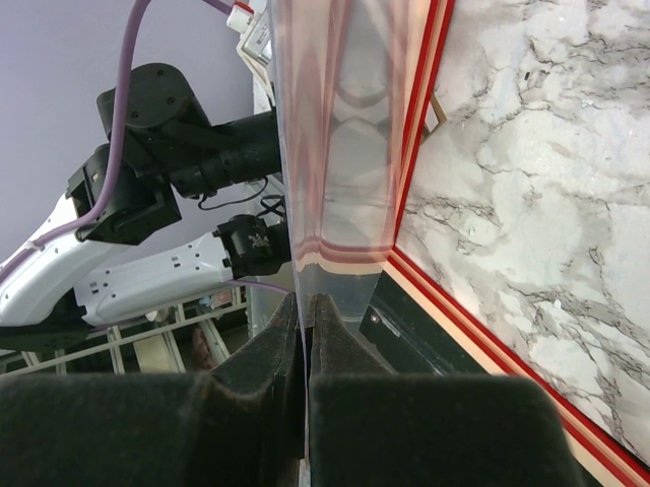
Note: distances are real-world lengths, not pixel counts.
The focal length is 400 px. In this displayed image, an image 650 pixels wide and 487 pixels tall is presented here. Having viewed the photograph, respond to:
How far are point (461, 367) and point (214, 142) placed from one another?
1.086ft

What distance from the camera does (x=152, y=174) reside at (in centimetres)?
33.2

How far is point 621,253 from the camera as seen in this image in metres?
0.260

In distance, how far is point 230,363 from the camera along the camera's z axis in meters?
0.080

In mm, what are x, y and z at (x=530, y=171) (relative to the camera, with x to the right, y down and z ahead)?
(154, -56, 301)

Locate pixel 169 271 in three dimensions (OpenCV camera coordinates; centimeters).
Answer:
(-21.1, 3.4, 52.9)

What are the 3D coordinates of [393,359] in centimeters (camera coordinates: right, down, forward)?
(8.7, 15.0, 52.4)

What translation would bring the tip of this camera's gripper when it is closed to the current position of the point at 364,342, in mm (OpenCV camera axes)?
(59, 121, 431)

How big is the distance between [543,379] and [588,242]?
12.9 centimetres

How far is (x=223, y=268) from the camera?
547 millimetres

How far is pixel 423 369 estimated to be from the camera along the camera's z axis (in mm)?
474

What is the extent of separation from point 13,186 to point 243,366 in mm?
762

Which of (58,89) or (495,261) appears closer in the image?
(495,261)

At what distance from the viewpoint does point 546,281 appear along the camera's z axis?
0.311 m

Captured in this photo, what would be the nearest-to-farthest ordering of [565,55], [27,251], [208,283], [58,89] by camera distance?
[565,55], [27,251], [208,283], [58,89]

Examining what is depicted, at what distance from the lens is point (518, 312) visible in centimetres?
34.1

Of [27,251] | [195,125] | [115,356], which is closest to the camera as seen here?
[195,125]

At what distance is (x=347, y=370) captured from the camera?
0.075 metres

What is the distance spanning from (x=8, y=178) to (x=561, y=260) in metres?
0.777

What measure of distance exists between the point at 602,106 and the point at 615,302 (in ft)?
0.431

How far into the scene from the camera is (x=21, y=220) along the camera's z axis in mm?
672

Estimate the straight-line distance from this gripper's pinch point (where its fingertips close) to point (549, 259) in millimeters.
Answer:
235

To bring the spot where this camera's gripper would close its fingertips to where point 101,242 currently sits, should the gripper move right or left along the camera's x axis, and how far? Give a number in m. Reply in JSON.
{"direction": "left", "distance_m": 0.201}

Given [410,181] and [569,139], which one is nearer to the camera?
[569,139]

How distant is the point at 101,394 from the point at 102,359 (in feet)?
10.000

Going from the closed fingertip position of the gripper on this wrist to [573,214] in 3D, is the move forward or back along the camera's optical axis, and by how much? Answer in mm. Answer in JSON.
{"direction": "forward", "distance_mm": 132}

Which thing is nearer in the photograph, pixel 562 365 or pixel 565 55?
pixel 565 55
